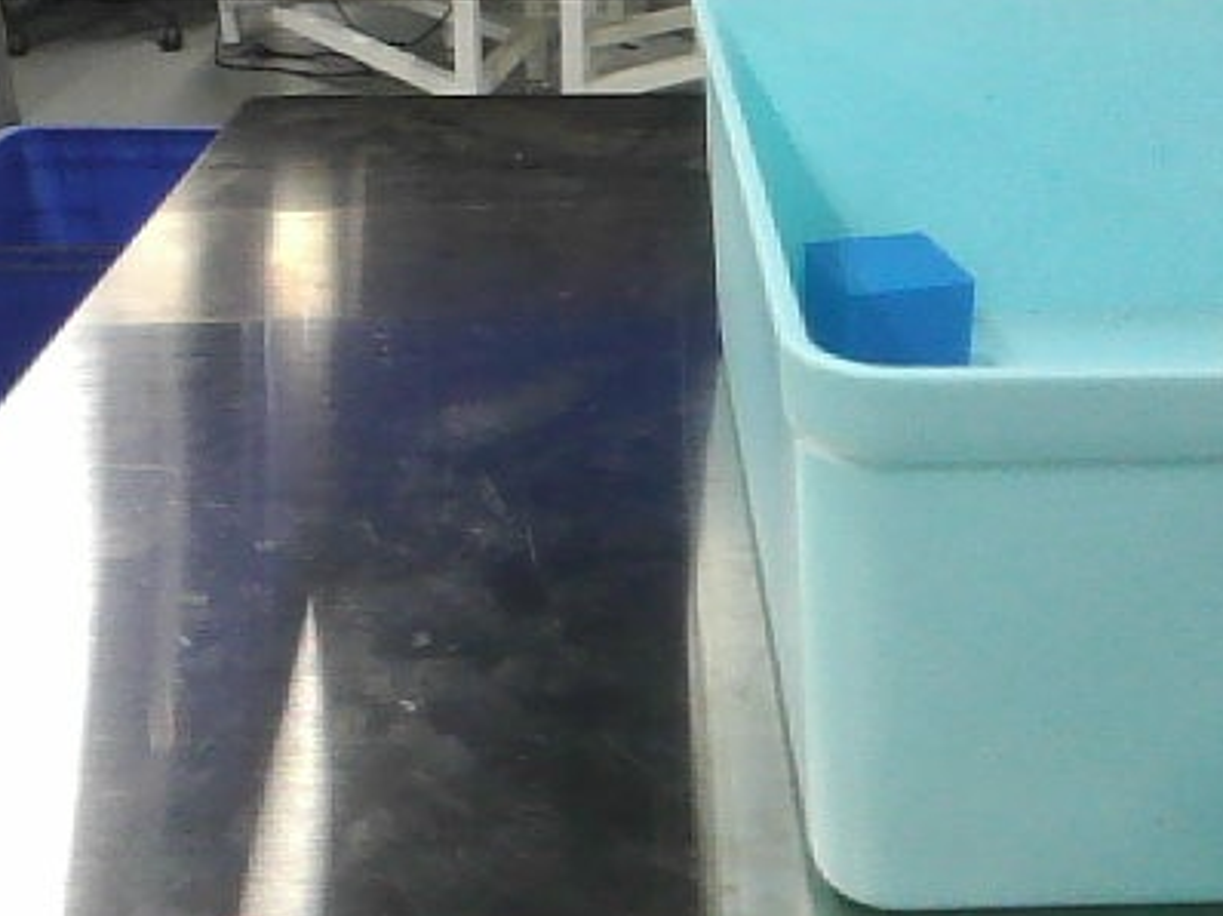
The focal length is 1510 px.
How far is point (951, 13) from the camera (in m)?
0.416
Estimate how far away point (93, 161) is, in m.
1.442
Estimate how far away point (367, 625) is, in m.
0.317
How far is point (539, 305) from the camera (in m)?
0.704
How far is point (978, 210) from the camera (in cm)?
43.3
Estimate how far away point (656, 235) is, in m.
0.694
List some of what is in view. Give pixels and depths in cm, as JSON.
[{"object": "blue foam cube", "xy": [904, 296], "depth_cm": 38.2}, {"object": "white metal frame", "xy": [459, 44], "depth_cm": 288.5}]
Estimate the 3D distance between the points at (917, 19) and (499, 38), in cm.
295.3
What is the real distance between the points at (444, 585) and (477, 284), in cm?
37.6
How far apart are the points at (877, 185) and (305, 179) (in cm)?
24.8
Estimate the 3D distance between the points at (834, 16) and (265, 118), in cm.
32.5
